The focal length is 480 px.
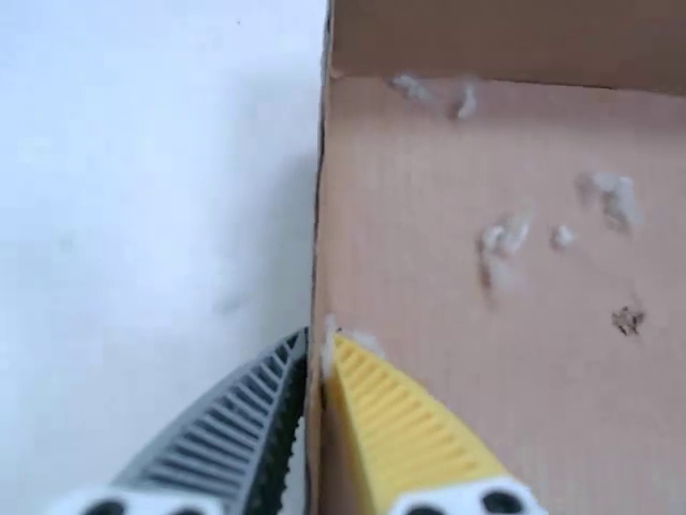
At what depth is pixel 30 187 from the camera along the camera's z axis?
0.691 feet

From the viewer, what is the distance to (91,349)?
0.608 feet

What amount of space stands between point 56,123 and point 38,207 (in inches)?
1.59

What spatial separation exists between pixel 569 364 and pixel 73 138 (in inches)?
8.54

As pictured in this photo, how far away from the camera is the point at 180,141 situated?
0.677 ft

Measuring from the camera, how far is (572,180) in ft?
0.544

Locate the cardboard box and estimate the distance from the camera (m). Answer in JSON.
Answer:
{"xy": [461, 323], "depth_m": 0.152}

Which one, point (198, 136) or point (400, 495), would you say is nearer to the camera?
point (400, 495)

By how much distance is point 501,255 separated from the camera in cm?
15.8

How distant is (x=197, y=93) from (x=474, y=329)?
6.02 inches

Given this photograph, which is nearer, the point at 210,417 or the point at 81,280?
the point at 210,417

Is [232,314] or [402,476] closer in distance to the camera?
[402,476]

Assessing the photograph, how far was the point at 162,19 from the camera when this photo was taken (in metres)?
0.227

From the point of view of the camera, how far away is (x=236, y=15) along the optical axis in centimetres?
22.1

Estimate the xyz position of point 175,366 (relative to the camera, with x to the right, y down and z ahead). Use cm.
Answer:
(-6.2, 4.0, 17.9)

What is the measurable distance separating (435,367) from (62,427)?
13.7 centimetres

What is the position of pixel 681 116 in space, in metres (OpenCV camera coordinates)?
(0.121, -0.051, 0.173)

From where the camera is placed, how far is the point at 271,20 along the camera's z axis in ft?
0.713
